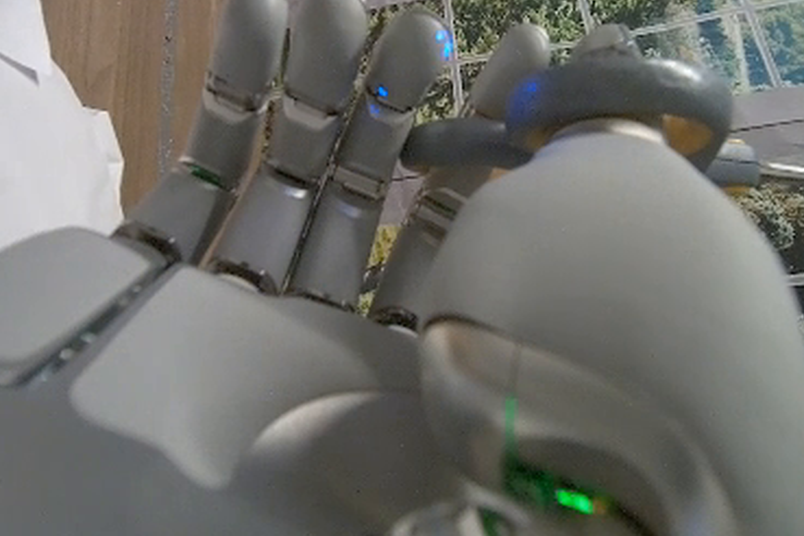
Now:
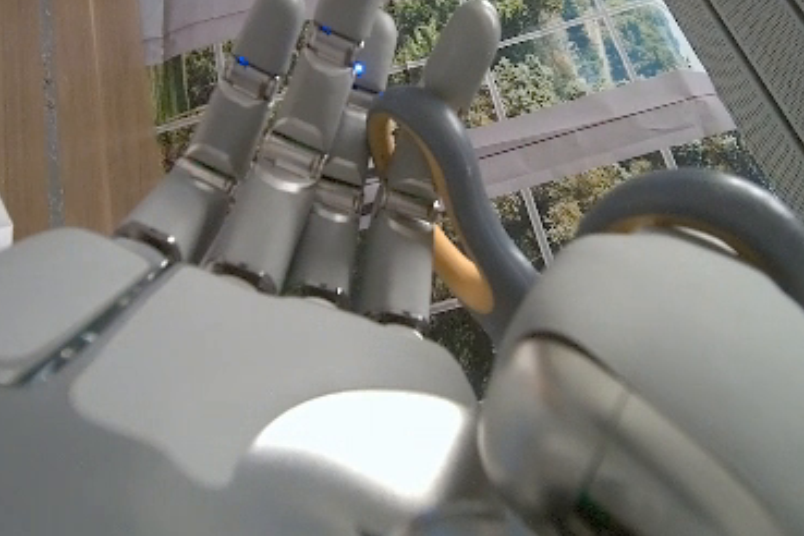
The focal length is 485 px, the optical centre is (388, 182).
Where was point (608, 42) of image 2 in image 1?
[750, 41]
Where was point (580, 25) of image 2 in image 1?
[716, 19]
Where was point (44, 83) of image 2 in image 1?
[165, 41]
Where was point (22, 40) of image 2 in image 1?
out of view
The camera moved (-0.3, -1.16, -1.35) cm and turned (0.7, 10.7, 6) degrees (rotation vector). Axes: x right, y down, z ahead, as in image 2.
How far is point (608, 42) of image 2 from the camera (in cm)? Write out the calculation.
Same point in image 1: (750, 41)
Lens distortion: small, but non-square pixels can throw off triangulation
Estimated depth ~ 72.9 cm
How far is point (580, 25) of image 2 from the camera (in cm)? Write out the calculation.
Same point in image 1: (716, 19)
Lens distortion: small, but non-square pixels can throw off triangulation
Estimated depth ~ 74.4 cm
